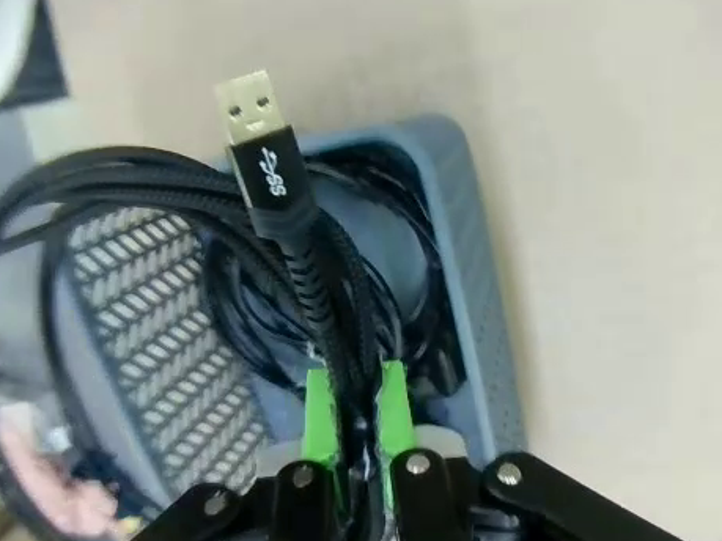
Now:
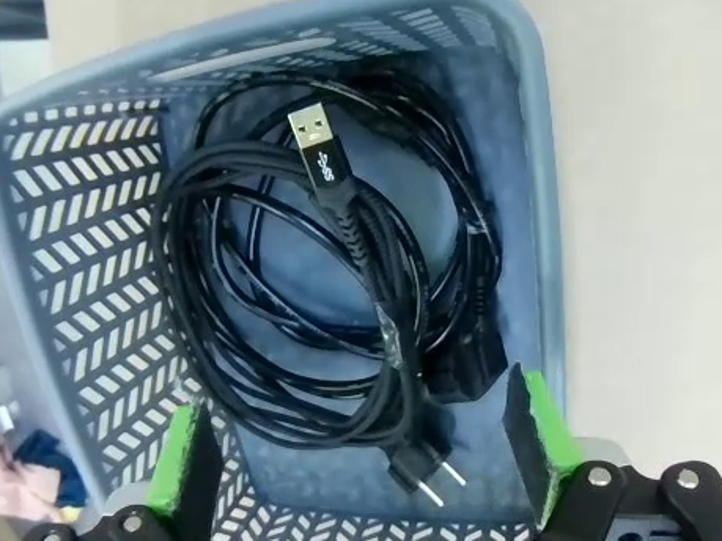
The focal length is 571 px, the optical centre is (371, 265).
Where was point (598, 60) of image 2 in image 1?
[525, 119]
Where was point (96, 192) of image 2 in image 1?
[141, 259]
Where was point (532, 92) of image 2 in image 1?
[428, 198]
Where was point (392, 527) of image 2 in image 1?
hidden
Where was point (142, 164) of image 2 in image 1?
[175, 229]
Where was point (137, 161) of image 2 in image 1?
[171, 228]
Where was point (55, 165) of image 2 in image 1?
[107, 245]
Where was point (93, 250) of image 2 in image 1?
[144, 304]
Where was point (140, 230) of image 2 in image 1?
[180, 282]
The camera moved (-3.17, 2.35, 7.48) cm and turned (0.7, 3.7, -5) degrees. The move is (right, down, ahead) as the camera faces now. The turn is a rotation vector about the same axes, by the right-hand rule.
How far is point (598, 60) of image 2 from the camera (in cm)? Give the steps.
Match in image 1: (525, 119)
Lens distortion: too large to triangulate
Estimated depth ≈ 23.9 cm
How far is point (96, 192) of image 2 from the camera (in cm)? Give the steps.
Match in image 1: (141, 259)
Lens distortion: too large to triangulate
Estimated depth ≈ 26.7 cm
